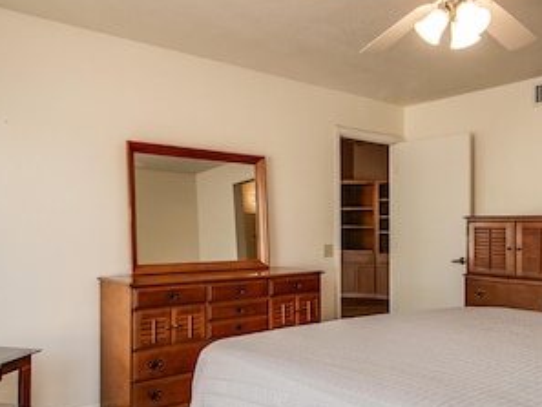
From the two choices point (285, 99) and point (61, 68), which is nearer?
point (61, 68)

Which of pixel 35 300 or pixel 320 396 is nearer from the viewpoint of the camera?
pixel 320 396

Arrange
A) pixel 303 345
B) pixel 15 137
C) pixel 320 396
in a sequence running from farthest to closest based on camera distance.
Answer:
pixel 15 137 > pixel 303 345 > pixel 320 396

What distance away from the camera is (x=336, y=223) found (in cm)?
452

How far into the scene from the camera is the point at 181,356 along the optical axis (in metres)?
3.00

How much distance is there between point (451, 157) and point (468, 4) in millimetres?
2584

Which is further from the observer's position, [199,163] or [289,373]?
[199,163]

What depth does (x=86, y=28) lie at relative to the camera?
328cm

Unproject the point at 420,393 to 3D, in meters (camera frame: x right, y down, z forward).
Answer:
(0.38, 0.48, 1.26)

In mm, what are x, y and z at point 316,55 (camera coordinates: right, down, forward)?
(333, -1036, 3651)

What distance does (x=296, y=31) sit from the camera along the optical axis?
321cm

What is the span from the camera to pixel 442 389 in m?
1.29

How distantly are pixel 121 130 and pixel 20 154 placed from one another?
62cm

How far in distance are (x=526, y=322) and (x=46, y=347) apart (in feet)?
8.62

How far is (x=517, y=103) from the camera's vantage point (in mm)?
4168

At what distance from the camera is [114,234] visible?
334 cm

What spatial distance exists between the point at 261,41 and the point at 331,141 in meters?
1.36

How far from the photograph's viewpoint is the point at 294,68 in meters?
3.96

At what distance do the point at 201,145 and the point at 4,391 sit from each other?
197cm

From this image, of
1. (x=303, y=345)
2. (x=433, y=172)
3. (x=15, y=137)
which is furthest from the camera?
(x=433, y=172)

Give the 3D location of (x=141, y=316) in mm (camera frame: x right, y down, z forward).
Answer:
(-712, 634, 2872)

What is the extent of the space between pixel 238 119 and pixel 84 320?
5.86 ft

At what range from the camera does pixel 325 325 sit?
212 cm
